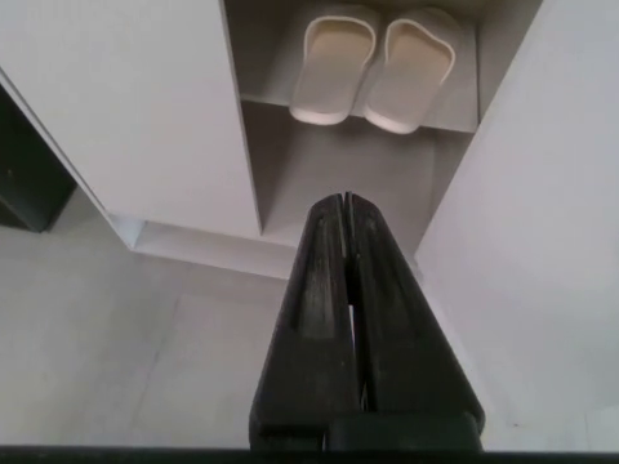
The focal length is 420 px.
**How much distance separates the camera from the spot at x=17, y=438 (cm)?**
65.2 centimetres or so.

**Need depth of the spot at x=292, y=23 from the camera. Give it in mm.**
Approximately 604 millimetres.

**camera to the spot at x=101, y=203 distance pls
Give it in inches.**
Roughly 29.3 inches from the viewpoint.

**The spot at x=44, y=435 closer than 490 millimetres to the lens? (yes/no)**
No

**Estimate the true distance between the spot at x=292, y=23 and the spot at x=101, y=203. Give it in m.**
0.446 metres or so.

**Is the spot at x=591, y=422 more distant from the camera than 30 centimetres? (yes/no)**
Yes

